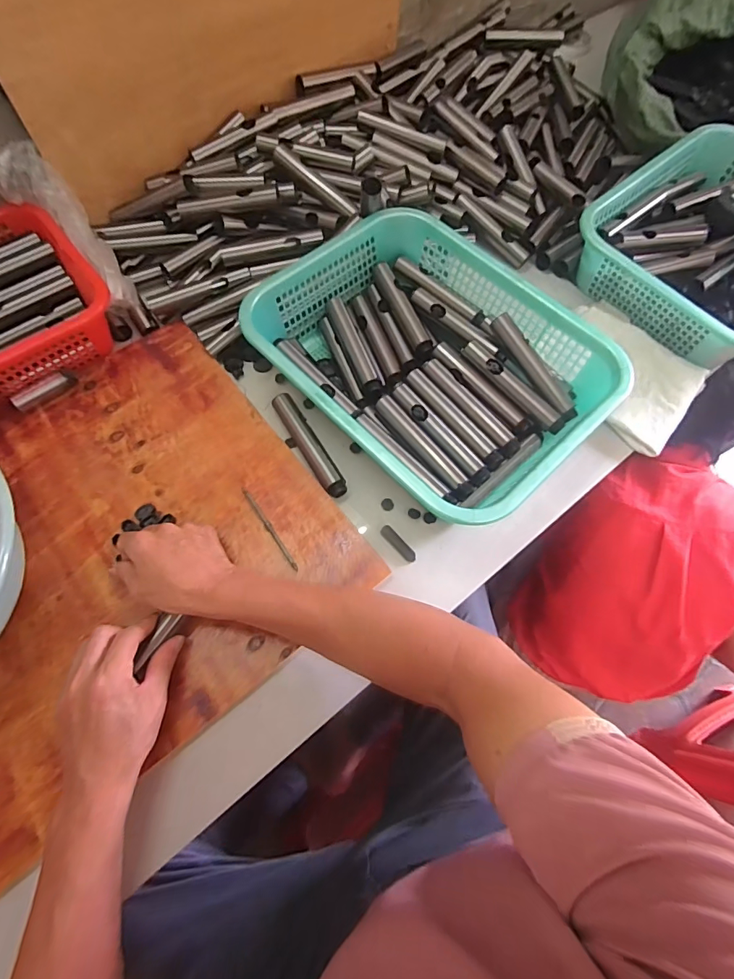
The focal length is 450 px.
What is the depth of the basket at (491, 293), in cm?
54.6
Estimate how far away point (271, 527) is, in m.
0.503
